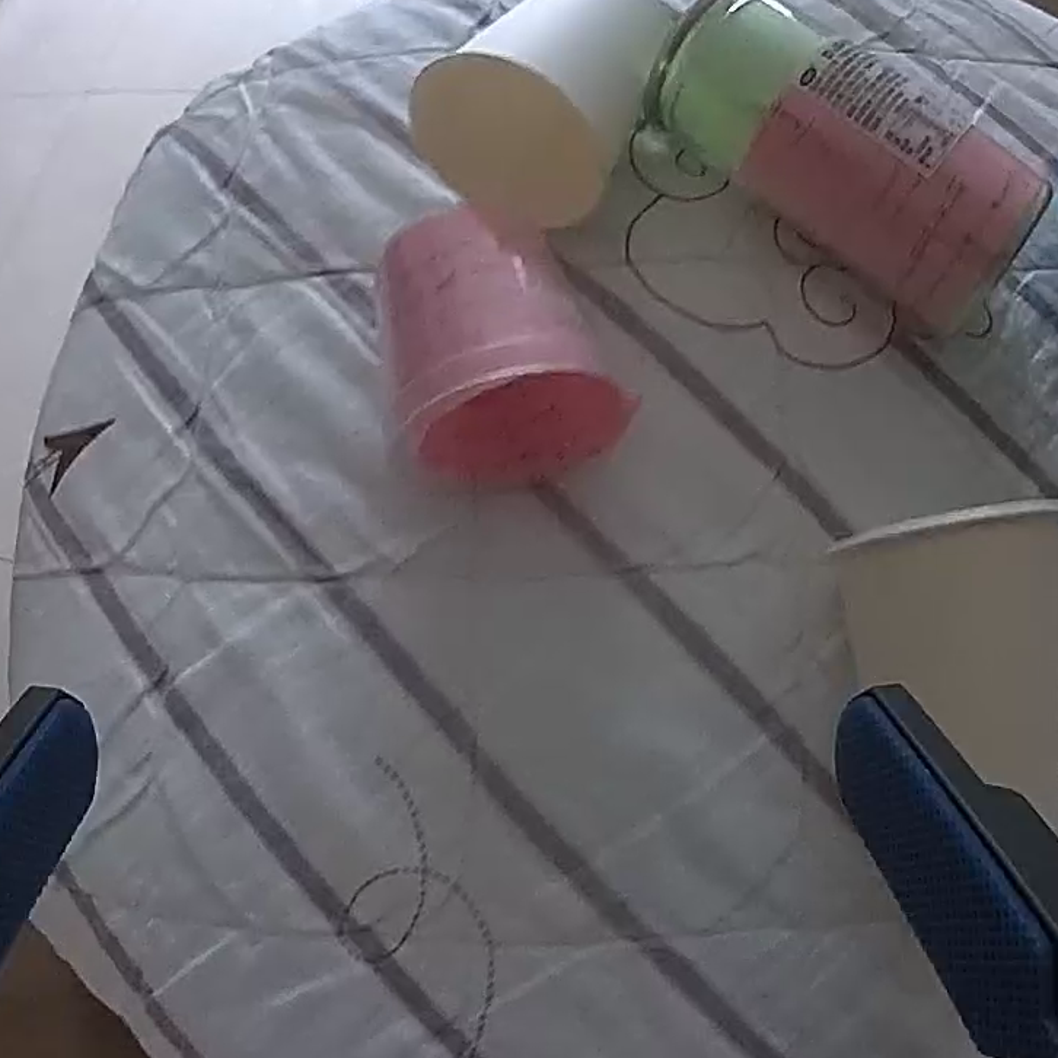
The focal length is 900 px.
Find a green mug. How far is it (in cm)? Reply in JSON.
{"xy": [722, 76], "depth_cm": 26.9}
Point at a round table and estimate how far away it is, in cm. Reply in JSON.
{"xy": [481, 936], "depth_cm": 22.5}
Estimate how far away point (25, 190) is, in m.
1.29
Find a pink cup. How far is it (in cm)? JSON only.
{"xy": [481, 367], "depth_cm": 22.6}
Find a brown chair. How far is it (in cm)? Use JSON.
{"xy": [15, 1009], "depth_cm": 45.4}
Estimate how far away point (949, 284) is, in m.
0.24
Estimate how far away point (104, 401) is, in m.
0.30
